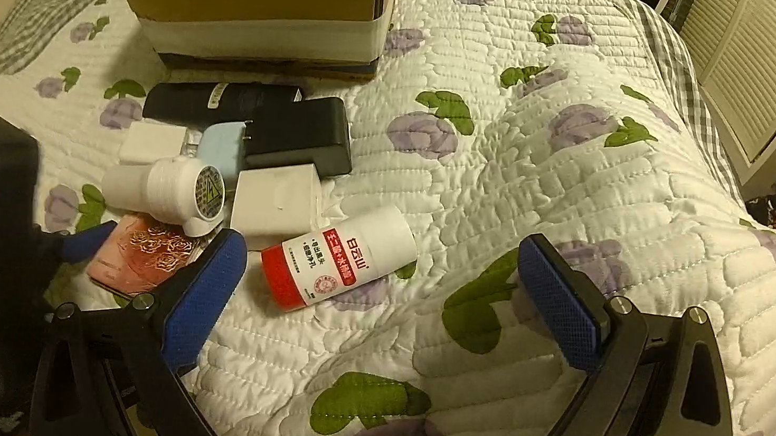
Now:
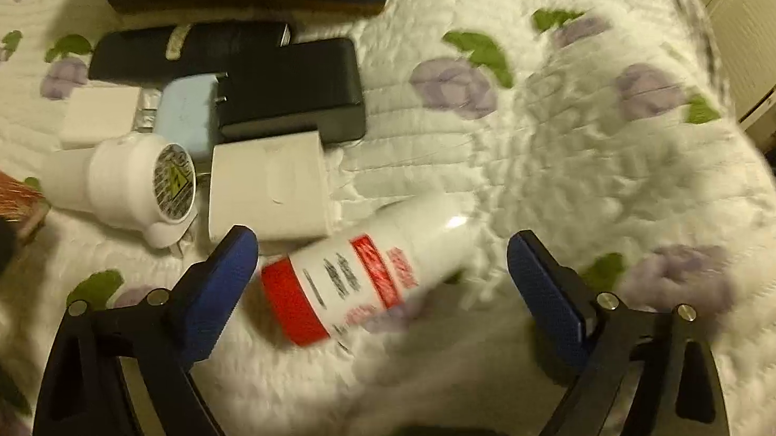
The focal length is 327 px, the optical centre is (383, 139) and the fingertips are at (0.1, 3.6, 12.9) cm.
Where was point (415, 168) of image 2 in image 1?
[385, 194]
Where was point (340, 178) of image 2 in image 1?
[330, 201]
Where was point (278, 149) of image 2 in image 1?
[284, 174]
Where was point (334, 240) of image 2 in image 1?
[313, 233]
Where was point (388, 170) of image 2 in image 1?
[365, 196]
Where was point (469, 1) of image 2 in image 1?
[445, 66]
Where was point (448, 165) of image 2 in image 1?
[411, 193]
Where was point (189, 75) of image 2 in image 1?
[225, 121]
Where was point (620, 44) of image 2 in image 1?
[566, 90]
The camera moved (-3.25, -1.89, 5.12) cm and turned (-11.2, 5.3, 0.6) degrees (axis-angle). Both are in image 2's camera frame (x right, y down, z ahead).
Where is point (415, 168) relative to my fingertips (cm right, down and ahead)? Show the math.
In image 1: (385, 194)
Lens distortion: small
Without the rotation = (385, 194) rotated by (11.2, -5.3, -0.6) degrees = (355, 130)
Disparity in x = 355 - 415 = -60 px
Pixels from centre = 355 - 383 = -28 px
Depth = (focal length · move right - pixels from centre · move ahead) / disparity = (327 · (-3.25) - (-28) · 5.12) / (-60) = (-1062.75 - (-143.36)) / (-60) = -919.39 / (-60) = 15.3 cm
Right of the camera = (x - centre x) · depth / focal length = (415 - 383) · 15.3 / 327 = 1.5 cm
Down from the camera = (y - centre y) · depth / focal length = (168 - 139) · 15.3 / 327 = 1.4 cm
From the fingertips = (right, down, depth) - fingertips = (1.5, 1.4, 15.3) - (0.1, 3.6, 12.9) = (1.4, -2.2, 2.4) cm
Between the fingers? no
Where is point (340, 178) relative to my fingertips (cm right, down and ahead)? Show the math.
In image 1: (330, 201)
Lens distortion: small
Without the rotation = (330, 201) rotated by (11.2, -5.3, -0.6) degrees = (300, 138)
Disparity in x = 300 - 340 = -40 px
Pixels from centre = 300 - 383 = -83 px
Depth = (focal length · move right - pixels from centre · move ahead) / disparity = (327 · (-3.25) - (-83) · 5.12) / (-40) = (-1062.75 - (-424.96)) / (-40) = -637.79 / (-40) = 15.9 cm
Right of the camera = (x - centre x) · depth / focal length = (340 - 383) · 15.9 / 327 = -2.1 cm
Down from the camera = (y - centre y) · depth / focal length = (178 - 139) · 15.9 / 327 = 1.9 cm
From the fingertips = (right, down, depth) - fingertips = (-2.1, 1.9, 15.9) - (0.1, 3.6, 12.9) = (-2.2, -1.7, 3.0) cm
Between the fingers? no
